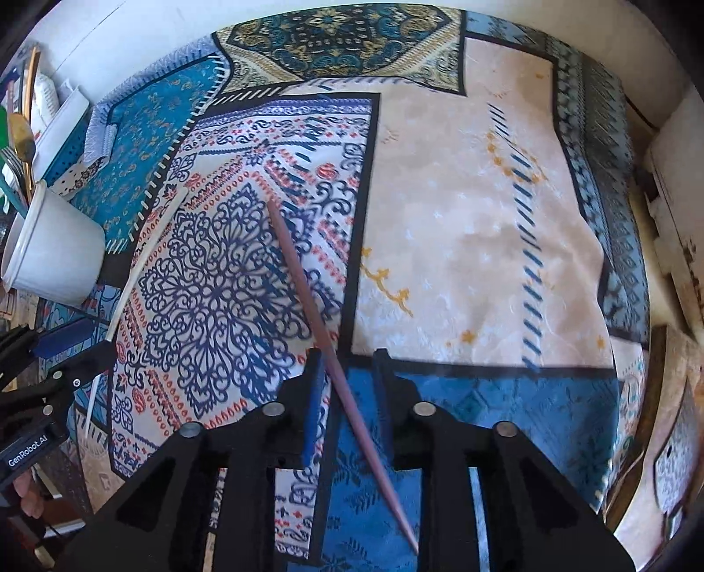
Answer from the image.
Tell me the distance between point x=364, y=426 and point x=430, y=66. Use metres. 0.289
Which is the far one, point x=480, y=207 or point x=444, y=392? point x=480, y=207
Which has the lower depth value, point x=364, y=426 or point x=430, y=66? point x=364, y=426
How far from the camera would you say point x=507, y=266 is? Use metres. 0.131
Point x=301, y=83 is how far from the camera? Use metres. 0.191
